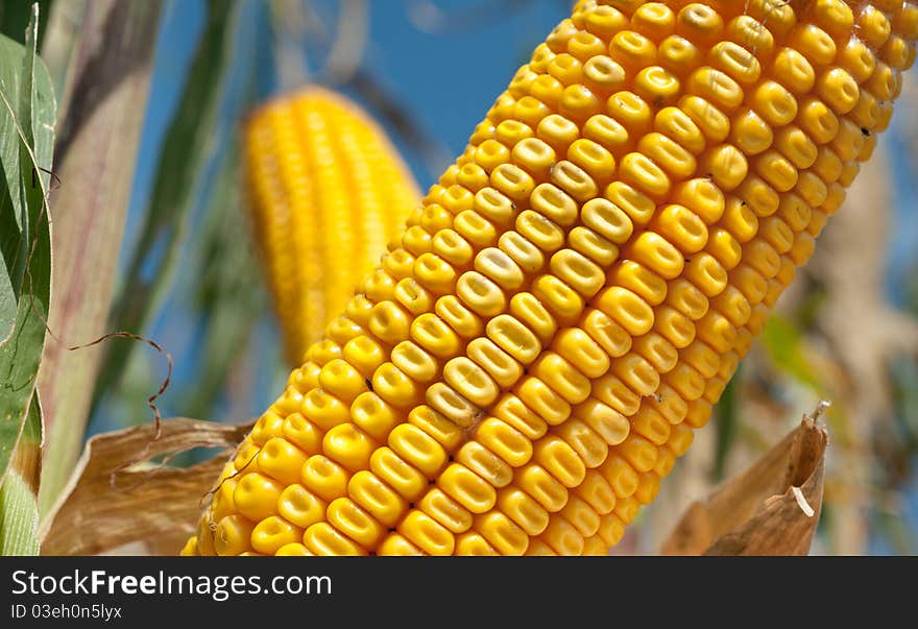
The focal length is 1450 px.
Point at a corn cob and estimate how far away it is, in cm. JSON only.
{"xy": [321, 203], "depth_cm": 38.3}
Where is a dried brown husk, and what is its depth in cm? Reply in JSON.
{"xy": [138, 489], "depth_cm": 24.1}
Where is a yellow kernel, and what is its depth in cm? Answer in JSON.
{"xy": [377, 498], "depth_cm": 20.1}
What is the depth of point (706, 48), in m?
0.207
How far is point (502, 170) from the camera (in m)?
0.207
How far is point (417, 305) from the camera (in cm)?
20.6
